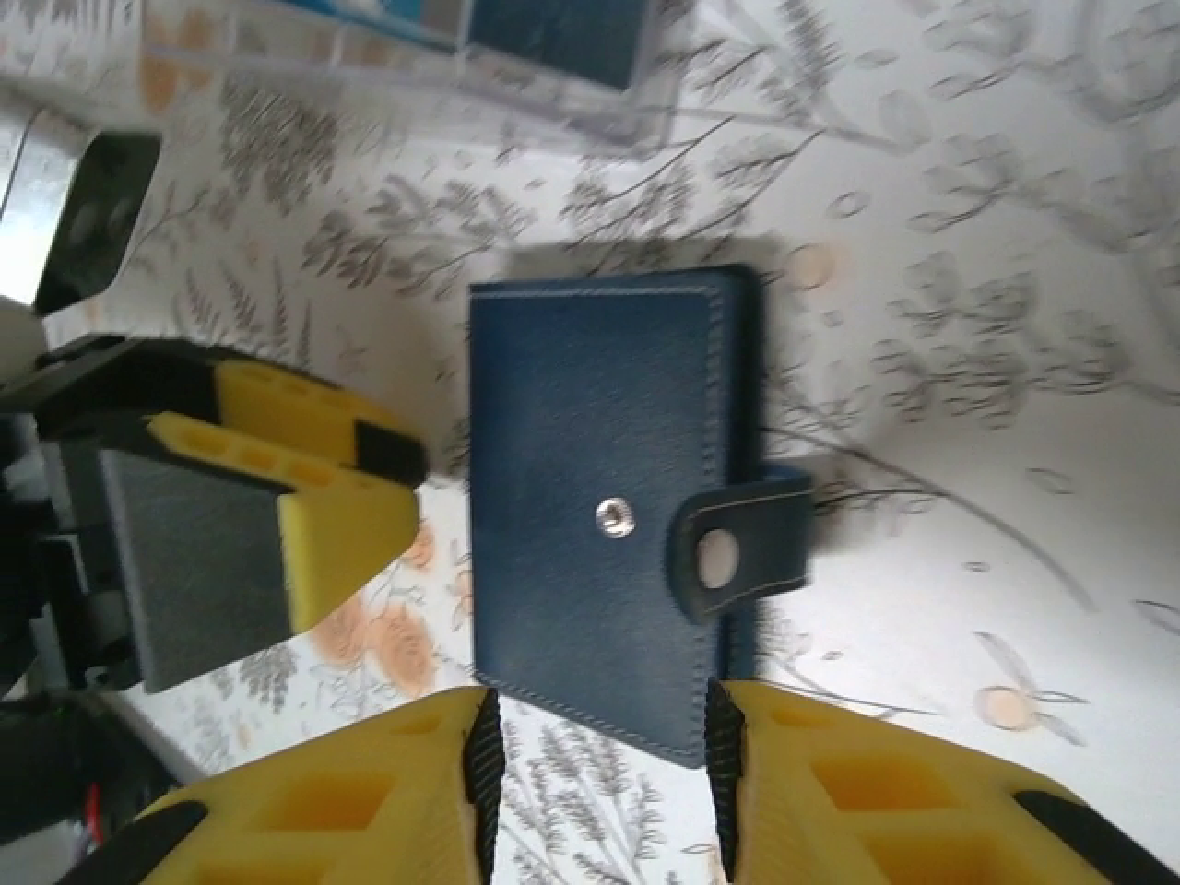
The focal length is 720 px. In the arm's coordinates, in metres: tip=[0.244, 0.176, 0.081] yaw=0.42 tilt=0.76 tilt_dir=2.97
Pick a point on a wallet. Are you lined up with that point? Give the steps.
Wallet: at (616, 404)
Where the gripper would land if it went straight down: (811, 600)
Gap right in the picture ≈ -0.036 m
Gap up in the picture ≈ 0.041 m
Picture right, in the arm's axes = (cos(yaw), sin(yaw)) = (cos(0.42), sin(0.42)) = (0.913, 0.408)
Picture up, in the arm's axes = (-sin(yaw), cos(yaw)) = (-0.408, 0.913)
Move = gap right × picture right + gap up × picture up = -0.036 × (0.913, 0.408) + 0.041 × (-0.408, 0.913) = (-0.050, 0.023) m
Goal = tip + move = (0.244, 0.176) + (-0.050, 0.023) = (0.194, 0.199) m
Distance to move = √((-0.050)² + 0.023²) = 0.055 m
Lined up (within 0.02 m)? 0.055 ≥ 0.02, so no
